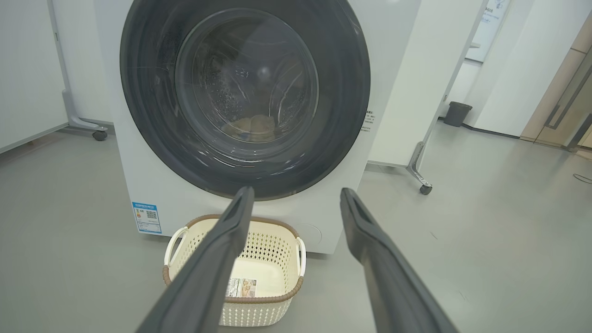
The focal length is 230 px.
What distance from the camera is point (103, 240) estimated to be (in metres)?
0.642

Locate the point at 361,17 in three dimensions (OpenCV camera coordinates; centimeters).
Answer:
(11.8, -26.1, 40.0)

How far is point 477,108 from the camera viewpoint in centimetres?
320.3

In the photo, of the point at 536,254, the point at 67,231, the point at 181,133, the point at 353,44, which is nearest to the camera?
the point at 353,44

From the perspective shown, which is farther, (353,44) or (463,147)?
(463,147)

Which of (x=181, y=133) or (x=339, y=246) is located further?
(x=339, y=246)

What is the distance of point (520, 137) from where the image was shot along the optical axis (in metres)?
3.232

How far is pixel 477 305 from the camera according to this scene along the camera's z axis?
635 millimetres

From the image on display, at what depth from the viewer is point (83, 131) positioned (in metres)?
1.251

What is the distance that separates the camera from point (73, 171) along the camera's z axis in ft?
2.974

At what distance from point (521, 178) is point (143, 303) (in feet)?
7.819

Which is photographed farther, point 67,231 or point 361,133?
point 67,231

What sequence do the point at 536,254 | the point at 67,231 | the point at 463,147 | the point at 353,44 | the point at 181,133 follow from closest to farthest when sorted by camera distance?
the point at 353,44, the point at 181,133, the point at 67,231, the point at 536,254, the point at 463,147

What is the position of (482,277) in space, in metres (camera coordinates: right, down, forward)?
(0.627, 0.391, 0.734)

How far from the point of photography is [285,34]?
1.388ft

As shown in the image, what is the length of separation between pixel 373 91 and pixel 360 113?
61 millimetres

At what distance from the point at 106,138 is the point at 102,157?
24.7 centimetres

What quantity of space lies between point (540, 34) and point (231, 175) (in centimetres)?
413.6

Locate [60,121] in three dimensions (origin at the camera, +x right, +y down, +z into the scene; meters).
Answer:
(-1.246, -0.215, 1.125)

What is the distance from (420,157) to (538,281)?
2.436 ft

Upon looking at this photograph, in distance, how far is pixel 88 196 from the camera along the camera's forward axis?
2.596 ft

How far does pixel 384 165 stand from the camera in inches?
52.33

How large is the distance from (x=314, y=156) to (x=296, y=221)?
0.733 ft
